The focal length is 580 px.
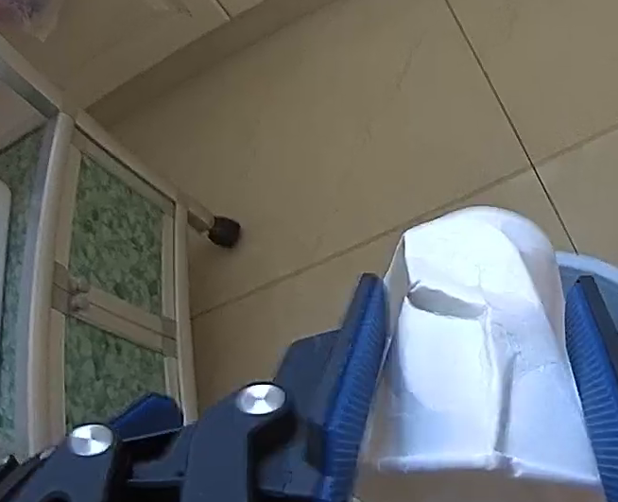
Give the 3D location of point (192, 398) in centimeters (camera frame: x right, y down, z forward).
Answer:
(-14.7, 17.8, 68.4)

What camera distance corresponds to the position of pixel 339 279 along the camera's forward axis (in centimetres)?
78.3

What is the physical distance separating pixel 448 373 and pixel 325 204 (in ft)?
2.414

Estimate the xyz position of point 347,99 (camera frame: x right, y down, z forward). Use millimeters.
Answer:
(57, -234, 887)

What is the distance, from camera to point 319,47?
95.9cm

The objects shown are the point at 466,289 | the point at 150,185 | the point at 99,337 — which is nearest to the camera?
the point at 466,289

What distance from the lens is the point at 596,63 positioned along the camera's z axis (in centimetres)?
70.2

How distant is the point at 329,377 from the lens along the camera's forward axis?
9.3cm

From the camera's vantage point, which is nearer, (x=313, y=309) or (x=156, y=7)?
(x=313, y=309)

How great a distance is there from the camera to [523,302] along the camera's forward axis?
4.61 inches

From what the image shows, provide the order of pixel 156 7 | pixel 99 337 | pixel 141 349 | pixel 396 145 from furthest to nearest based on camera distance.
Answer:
pixel 156 7 > pixel 396 145 > pixel 141 349 > pixel 99 337

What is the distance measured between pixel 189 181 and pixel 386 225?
383 mm

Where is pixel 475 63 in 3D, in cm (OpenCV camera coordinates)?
(24.0, -27.4, 79.8)

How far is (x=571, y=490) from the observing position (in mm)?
89

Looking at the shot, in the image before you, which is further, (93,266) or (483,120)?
(483,120)

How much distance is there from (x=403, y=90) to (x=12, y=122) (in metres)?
0.561

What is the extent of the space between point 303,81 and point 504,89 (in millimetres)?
344

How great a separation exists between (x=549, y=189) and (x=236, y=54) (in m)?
0.652

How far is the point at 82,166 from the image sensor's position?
25.16 inches

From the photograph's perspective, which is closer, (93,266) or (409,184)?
(93,266)

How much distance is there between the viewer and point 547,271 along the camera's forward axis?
13.3 cm

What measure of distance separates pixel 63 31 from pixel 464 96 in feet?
2.327

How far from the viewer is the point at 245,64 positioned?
103.3 cm
